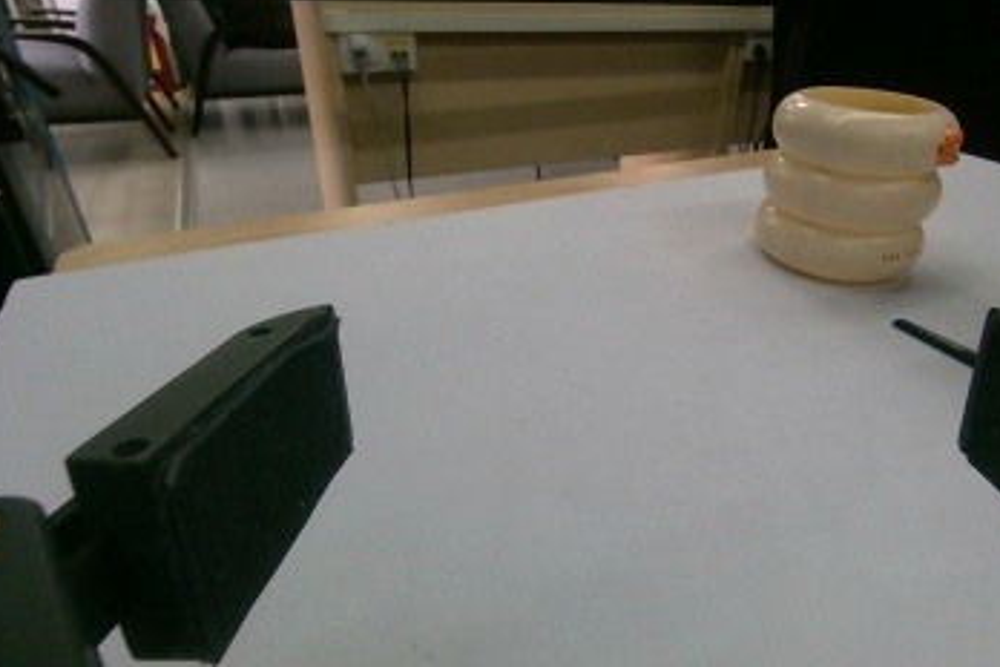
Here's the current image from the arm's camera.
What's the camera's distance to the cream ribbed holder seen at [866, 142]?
33.0 cm.
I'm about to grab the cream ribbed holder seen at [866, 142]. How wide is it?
9.8 cm.
